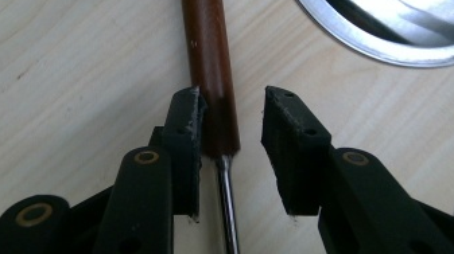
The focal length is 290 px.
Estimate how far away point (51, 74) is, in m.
0.129
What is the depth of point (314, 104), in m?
0.138
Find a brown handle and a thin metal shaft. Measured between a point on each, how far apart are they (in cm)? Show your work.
Brown handle: pixel (202, 2), depth ≈ 12.4 cm
Thin metal shaft: pixel (224, 160), depth ≈ 12.1 cm
Gap in the image plane ≈ 6.7 cm
Depth gap = 12.4 − 12.1 = 0.3 cm
Distance = √(gap in the image plane² + depth gap²) = √(6.7² + 0.3²) = 6.7 cm
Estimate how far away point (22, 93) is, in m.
0.128
